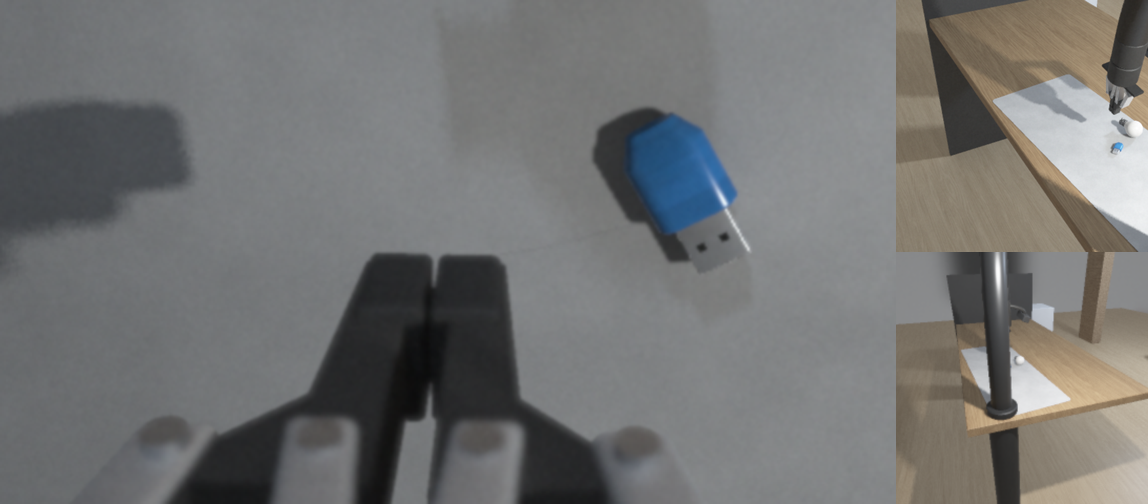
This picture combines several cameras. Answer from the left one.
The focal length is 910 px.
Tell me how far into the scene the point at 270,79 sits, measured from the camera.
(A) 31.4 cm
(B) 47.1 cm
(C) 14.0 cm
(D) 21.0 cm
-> (D)
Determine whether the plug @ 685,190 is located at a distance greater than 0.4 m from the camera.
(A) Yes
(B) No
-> (B)
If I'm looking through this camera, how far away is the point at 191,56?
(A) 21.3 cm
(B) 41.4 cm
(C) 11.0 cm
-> (A)
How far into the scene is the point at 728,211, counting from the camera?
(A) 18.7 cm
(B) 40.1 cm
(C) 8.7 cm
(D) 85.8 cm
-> (A)
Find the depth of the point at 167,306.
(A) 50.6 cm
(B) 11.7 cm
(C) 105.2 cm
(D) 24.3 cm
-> (D)
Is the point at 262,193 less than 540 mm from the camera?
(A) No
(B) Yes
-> (B)
